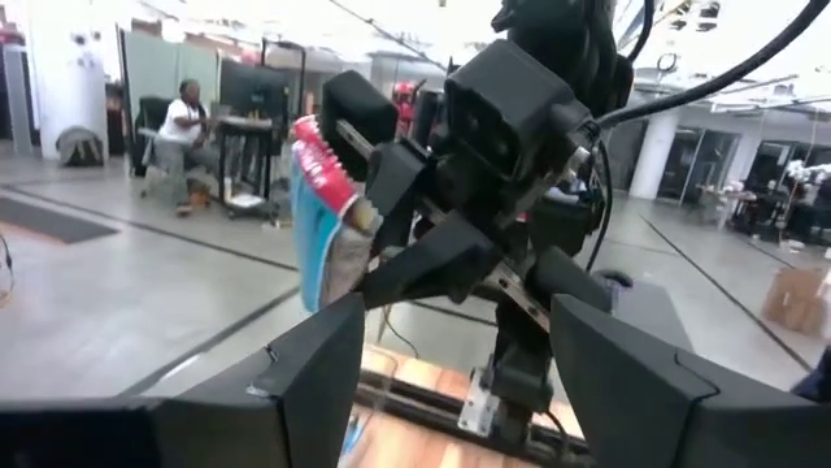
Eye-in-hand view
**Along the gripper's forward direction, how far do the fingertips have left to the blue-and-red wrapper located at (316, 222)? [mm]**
approximately 18 millimeters

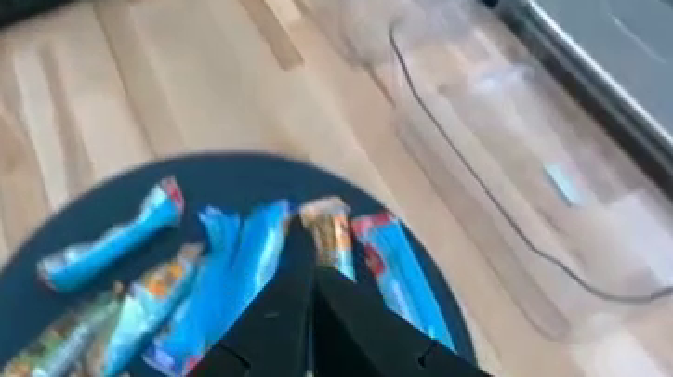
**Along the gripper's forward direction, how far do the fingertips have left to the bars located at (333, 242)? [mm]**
approximately 306 millimeters

